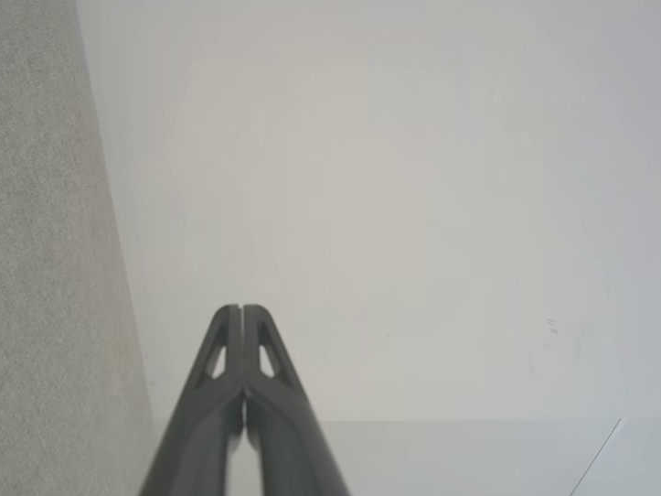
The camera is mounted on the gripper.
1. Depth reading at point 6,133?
0.204 metres
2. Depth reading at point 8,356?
0.201 metres
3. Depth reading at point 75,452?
0.270 metres
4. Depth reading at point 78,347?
0.276 metres
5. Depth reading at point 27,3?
0.228 metres
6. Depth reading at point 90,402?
0.299 metres
